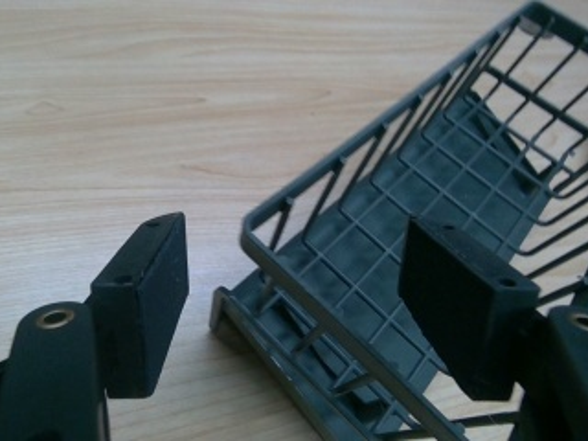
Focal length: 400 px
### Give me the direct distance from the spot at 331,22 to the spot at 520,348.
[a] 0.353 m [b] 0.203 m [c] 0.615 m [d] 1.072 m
[a]

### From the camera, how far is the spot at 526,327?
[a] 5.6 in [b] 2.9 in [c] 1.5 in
[b]

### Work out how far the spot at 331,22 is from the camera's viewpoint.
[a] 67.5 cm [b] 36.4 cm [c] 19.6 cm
[b]

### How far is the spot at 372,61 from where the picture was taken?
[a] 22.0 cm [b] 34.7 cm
[b]

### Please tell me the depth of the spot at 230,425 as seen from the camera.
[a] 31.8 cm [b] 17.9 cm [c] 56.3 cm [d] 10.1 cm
[b]

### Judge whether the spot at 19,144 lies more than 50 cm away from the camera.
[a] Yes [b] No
[b]

